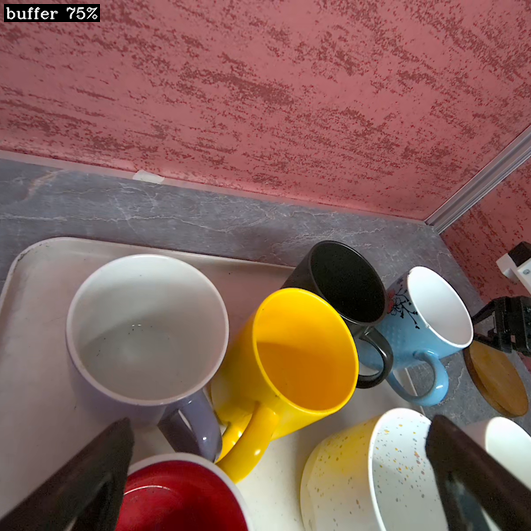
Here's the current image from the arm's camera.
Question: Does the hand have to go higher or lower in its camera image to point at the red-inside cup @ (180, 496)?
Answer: down

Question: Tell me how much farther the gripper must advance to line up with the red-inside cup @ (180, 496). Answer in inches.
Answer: 1.8

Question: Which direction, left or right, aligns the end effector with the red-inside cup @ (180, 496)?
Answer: left

